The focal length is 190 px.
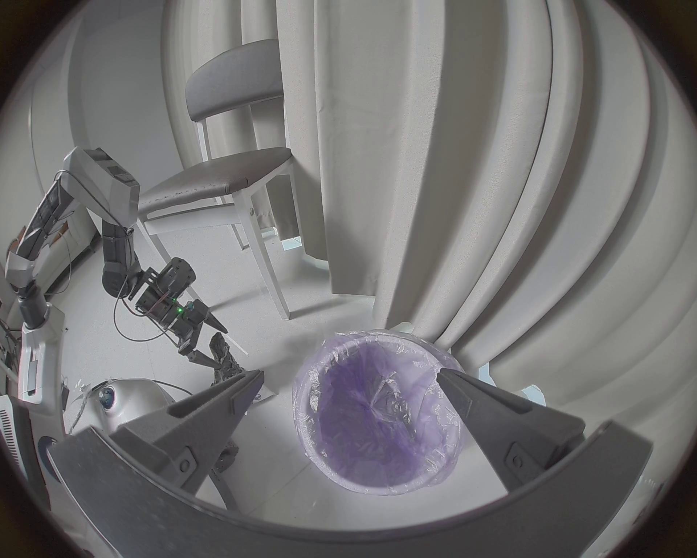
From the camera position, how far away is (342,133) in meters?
0.299

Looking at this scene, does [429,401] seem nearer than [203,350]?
Yes

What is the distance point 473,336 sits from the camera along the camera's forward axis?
1.189 feet

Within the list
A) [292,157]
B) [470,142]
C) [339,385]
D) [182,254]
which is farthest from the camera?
[182,254]

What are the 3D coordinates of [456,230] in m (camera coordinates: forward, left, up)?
(0.311, -0.198, 0.091)

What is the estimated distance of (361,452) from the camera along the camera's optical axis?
24.6 cm

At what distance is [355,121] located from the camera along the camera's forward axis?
28.0cm

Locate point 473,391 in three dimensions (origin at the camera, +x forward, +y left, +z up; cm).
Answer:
(6.3, -5.3, -4.7)

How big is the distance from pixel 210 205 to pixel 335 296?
1.533 ft

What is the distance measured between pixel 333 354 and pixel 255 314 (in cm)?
43.7

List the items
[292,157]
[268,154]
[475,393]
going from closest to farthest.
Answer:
[475,393]
[268,154]
[292,157]

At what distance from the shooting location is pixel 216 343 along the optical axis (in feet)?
1.179

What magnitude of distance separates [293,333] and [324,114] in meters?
0.557

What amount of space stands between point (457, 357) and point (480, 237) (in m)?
0.344

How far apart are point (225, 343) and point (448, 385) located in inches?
18.34

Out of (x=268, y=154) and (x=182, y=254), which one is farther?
(x=182, y=254)

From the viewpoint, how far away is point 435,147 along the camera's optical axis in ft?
0.657

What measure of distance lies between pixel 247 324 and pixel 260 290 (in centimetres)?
14.9

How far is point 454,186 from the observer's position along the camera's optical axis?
0.253 metres

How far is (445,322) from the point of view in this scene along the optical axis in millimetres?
346

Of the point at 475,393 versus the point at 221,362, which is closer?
the point at 475,393

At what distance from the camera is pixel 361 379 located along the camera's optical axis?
1.094 feet

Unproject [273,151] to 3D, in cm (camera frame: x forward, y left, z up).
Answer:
(44.9, 21.2, 36.6)
